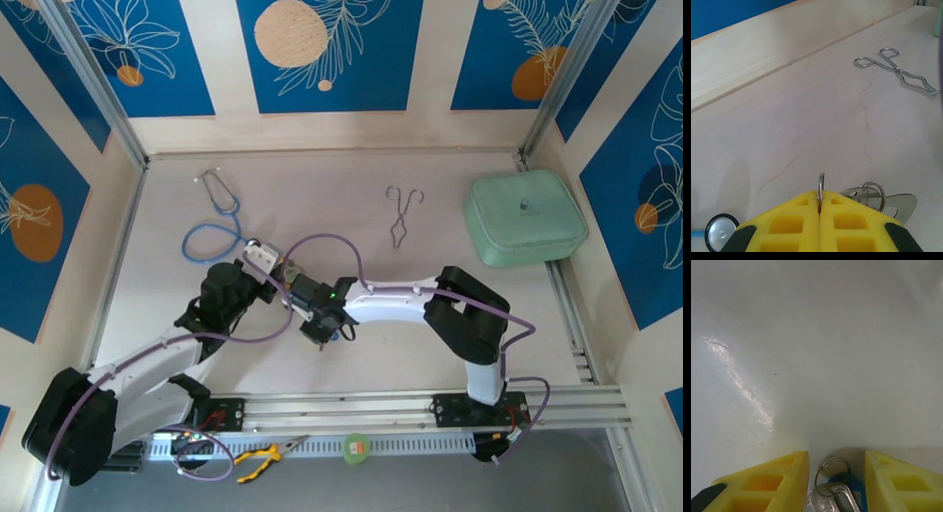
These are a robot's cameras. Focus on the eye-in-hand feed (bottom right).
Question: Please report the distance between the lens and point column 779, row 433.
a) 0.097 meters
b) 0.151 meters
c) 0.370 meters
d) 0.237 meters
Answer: a)

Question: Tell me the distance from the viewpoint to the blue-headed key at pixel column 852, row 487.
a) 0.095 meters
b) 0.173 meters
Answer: a)

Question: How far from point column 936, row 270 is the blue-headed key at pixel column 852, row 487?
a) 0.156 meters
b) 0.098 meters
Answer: b)

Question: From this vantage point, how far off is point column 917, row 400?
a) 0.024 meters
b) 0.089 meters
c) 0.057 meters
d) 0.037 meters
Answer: b)

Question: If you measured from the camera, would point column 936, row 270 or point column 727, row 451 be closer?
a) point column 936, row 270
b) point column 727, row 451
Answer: a)

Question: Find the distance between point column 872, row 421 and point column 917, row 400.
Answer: 0.021 meters.

